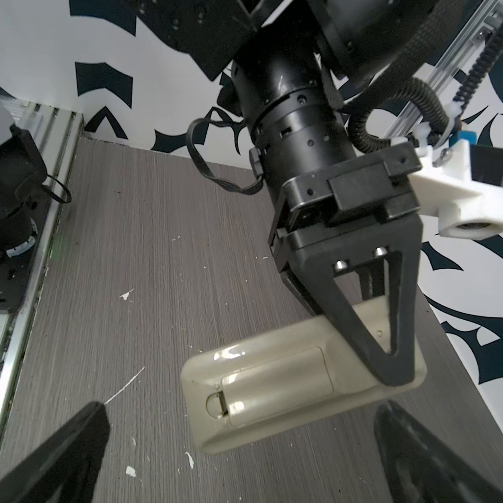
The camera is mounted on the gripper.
the ribbed black hose at (x=414, y=89) vertical misalignment, end effector frame: 94 millimeters up
axial distance tip to the ribbed black hose at (x=414, y=89): 111 millimeters
required lateral move for the ribbed black hose at (x=414, y=89): Right
